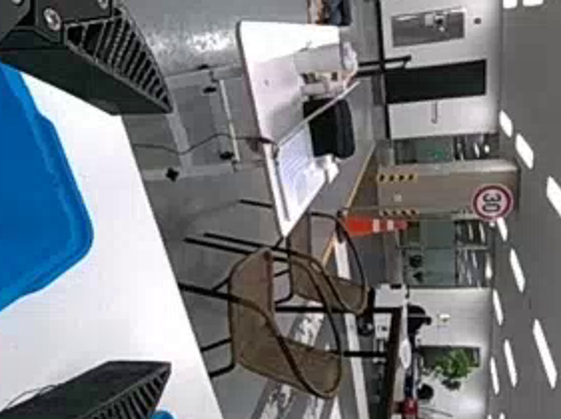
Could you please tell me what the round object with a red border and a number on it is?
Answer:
It is a sign showing the number 30.
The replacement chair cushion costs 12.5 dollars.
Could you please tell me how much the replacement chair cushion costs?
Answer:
12.5 dollars
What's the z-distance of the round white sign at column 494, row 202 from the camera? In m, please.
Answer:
4.98
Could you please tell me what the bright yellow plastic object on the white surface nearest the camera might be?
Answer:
The plastic object on the nearest white surface is actually blue, not yellow, and it looks like a tray or bin.
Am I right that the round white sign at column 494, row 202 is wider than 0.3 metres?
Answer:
Yes.
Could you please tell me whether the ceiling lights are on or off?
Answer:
They are on.
